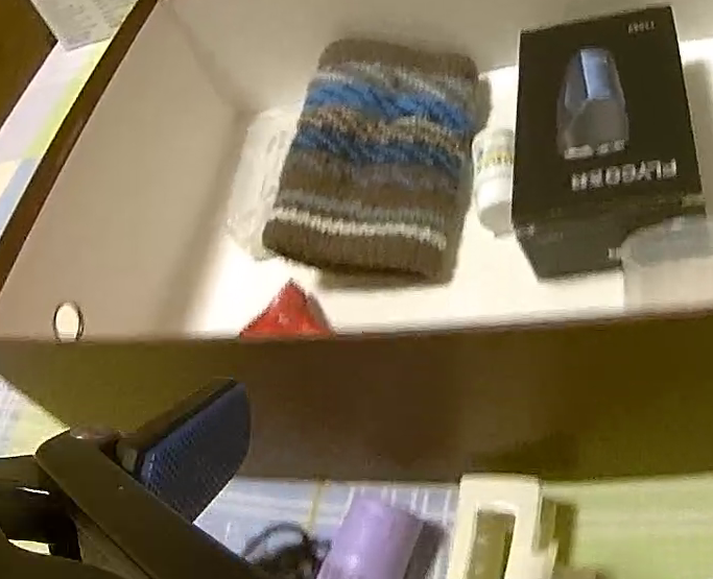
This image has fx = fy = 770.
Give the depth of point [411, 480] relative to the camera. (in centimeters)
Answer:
30.8 centimeters from the camera.
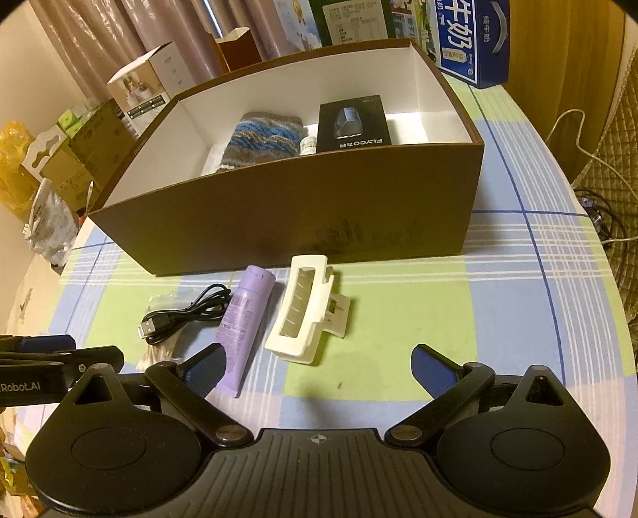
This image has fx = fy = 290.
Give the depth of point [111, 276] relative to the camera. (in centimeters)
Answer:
34.9 centimeters from the camera.
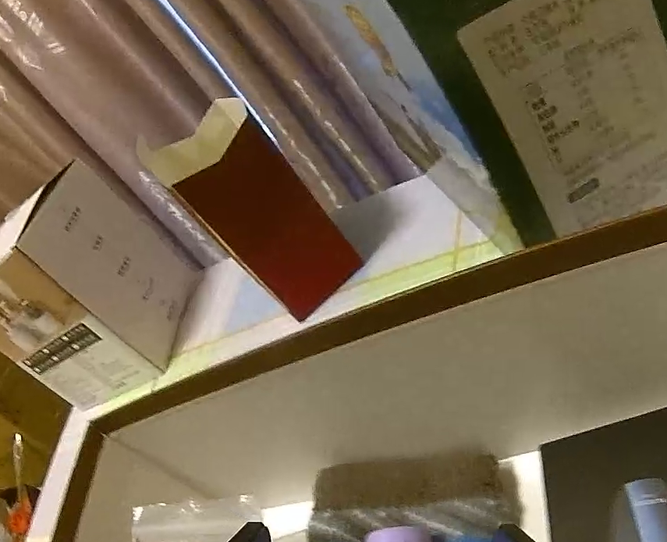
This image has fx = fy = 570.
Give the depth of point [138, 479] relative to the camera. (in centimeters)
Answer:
28.4 centimeters from the camera.
